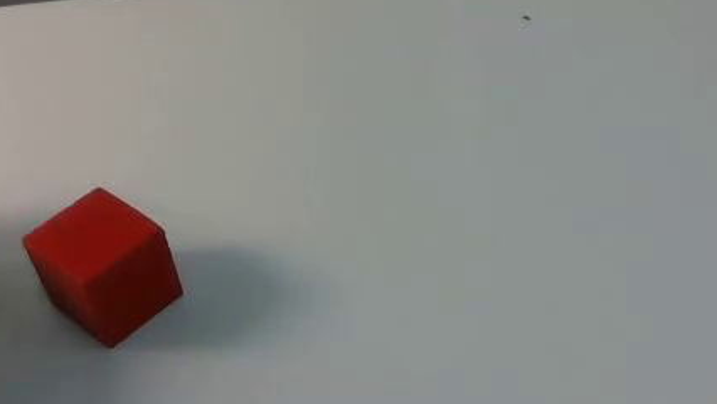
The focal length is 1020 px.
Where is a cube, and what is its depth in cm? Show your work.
Pixel: (101, 265)
Opposite edges: (64, 209), (148, 320)
Apparent size = √((148 − 64)² + (320 − 209)²) = 139 px
Real size ≈ 6.9 cm
Depth = focal length × real size ÷ apparent size = 1020 × 6.9 ÷ 139 = 50.6 cm
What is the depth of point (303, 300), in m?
0.53
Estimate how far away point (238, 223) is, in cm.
57.1
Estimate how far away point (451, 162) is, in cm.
59.0
